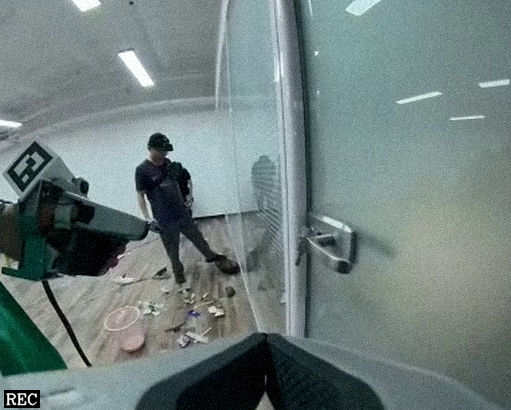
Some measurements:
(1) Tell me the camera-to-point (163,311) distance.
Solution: 62 inches
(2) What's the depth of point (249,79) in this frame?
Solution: 29 inches
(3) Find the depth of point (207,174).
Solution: 178 inches
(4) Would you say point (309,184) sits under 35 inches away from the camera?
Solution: yes
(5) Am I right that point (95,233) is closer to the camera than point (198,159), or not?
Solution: yes
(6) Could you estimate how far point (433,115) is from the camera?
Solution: 6 inches
